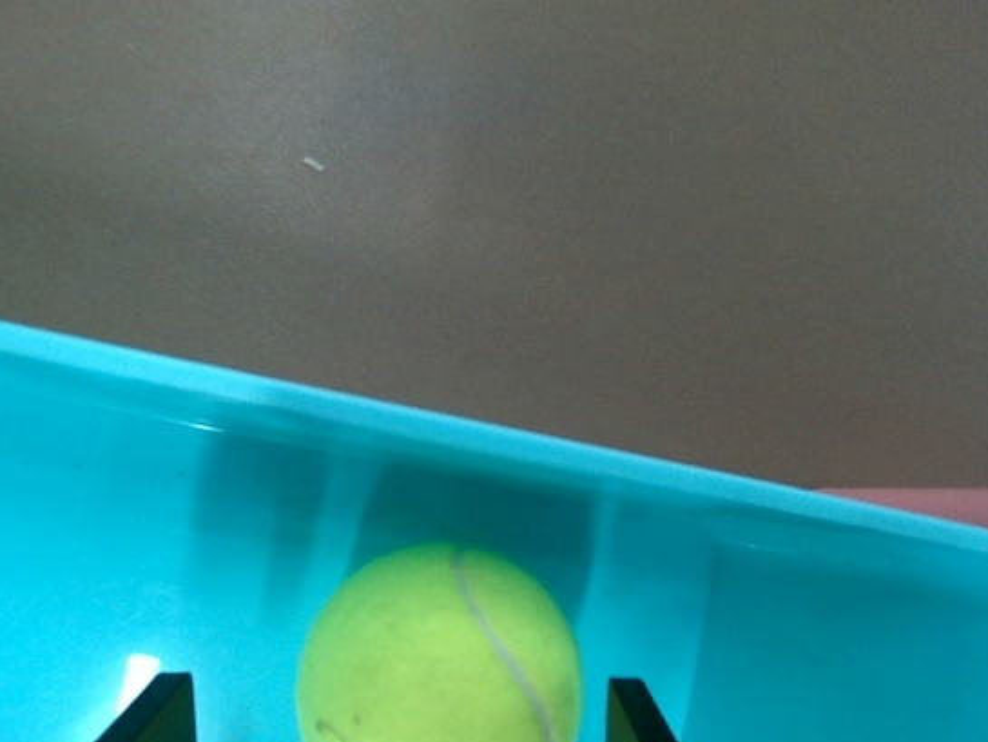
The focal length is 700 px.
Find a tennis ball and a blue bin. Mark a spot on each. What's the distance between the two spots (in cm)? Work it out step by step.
Tennis ball: at (439, 681), depth: about 14.2 cm
Blue bin: at (93, 508), depth: about 18.8 cm
Offset across the image: about 9.9 cm
Depth offset = 18.8 - 14.2 = 4.6 cm
Distance = sqrt(offset across the image^2 + depth offset^2) = sqrt(9.9^2 + 4.6^2) = 10.9 cm
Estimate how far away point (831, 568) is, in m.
0.166
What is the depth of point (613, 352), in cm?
20.7
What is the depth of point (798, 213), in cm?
21.5
